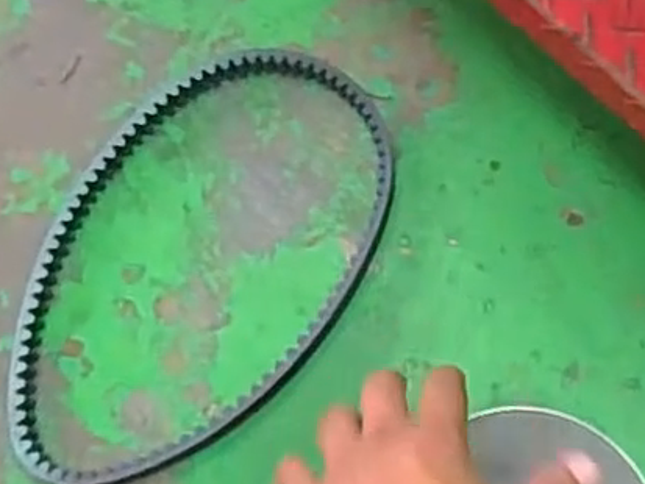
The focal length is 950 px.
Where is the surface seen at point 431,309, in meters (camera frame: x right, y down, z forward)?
(0.076, 0.046, 0.659)

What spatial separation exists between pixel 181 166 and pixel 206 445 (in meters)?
0.204

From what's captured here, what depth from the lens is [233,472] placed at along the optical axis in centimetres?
65.2

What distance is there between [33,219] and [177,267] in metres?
0.111

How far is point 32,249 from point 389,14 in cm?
31.3

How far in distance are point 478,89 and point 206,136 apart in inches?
8.10

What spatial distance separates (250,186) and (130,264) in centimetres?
10.0

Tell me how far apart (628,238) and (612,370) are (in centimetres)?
9.3

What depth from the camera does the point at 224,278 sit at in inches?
27.14

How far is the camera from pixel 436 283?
664 mm

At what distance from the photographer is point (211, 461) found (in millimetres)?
652

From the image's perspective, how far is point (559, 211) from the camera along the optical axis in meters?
0.659

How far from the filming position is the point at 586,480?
0.457 metres

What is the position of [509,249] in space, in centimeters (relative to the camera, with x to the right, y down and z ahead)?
(13.2, 0.5, 65.9)

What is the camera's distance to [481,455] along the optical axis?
0.549 metres

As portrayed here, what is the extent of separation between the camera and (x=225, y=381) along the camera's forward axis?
666 mm

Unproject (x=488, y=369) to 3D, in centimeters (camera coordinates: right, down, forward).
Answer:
(11.2, 8.5, 63.9)

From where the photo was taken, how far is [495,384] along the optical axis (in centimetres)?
63.5
